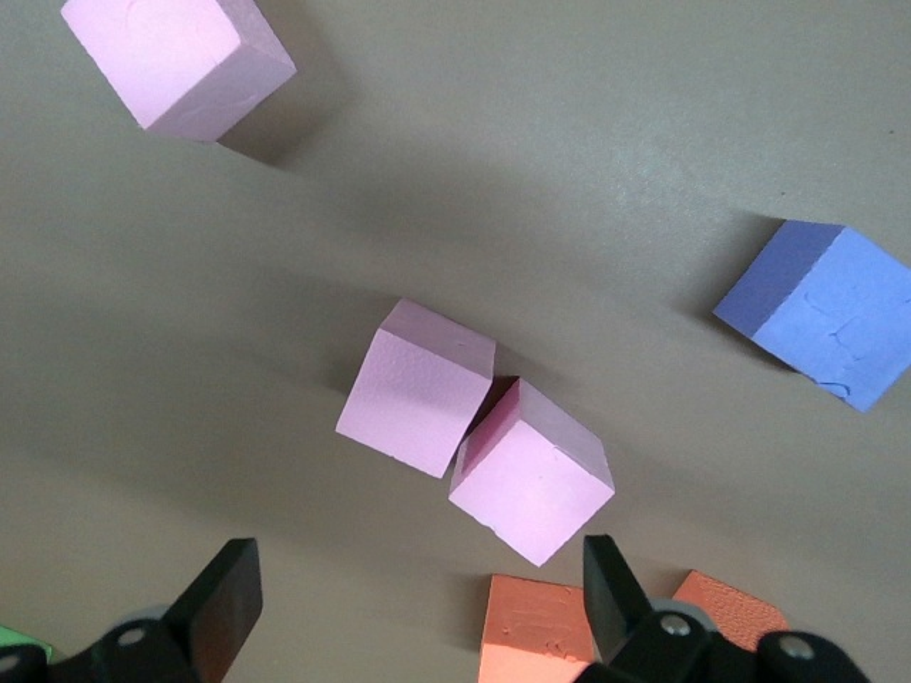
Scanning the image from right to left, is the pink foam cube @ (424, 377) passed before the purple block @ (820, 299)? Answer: No
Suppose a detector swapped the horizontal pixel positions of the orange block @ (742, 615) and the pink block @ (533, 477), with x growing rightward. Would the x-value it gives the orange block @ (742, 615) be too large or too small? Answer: Too small
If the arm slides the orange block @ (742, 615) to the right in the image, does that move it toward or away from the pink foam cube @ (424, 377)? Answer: Away from
